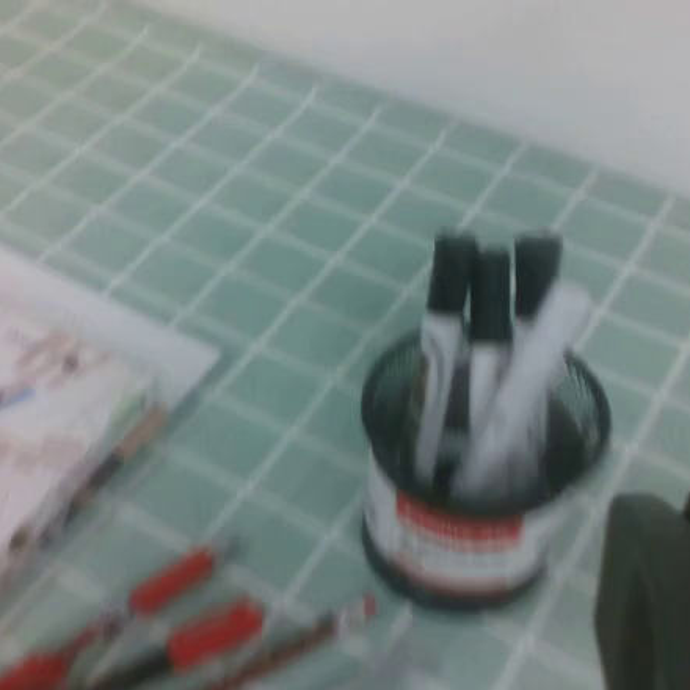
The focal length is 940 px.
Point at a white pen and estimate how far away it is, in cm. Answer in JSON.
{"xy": [457, 251], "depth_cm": 36.0}
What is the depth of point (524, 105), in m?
0.606
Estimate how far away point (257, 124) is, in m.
0.634
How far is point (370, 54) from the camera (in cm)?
63.8
